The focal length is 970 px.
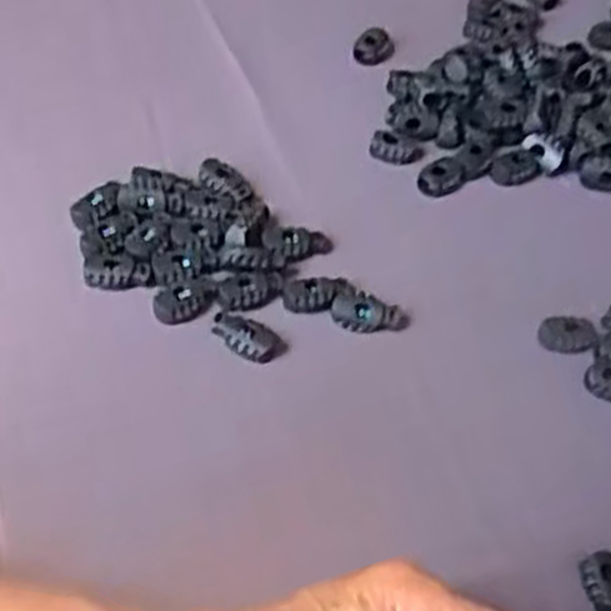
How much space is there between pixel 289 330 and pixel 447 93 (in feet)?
0.55

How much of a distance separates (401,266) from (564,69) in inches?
6.43

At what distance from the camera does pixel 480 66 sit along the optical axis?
53.6cm

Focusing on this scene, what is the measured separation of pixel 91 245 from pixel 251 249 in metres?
0.07

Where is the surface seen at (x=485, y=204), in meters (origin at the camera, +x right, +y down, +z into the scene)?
(0.086, -0.048, 0.491)

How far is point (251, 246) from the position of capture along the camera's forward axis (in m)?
0.43

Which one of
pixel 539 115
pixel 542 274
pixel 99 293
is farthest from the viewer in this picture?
pixel 539 115

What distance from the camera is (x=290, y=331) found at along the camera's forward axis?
0.42 m

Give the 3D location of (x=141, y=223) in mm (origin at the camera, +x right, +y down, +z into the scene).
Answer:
(-74, -37, 442)

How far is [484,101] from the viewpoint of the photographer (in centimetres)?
51.7

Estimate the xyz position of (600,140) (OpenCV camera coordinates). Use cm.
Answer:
(14.2, -7.9, 50.4)

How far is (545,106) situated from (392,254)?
12.3cm

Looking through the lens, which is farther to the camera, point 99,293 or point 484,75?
point 484,75

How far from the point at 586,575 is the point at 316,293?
159 mm

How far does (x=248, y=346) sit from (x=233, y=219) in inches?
2.79

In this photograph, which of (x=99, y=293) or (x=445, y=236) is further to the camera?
(x=445, y=236)

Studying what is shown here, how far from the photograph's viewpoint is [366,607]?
10.65 inches

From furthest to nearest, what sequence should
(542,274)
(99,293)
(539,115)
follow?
1. (539,115)
2. (542,274)
3. (99,293)

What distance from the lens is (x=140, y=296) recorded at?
41.7 cm

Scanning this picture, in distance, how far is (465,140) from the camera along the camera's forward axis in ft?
1.66

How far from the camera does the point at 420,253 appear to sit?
1.526ft

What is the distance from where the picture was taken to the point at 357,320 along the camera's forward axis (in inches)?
16.75
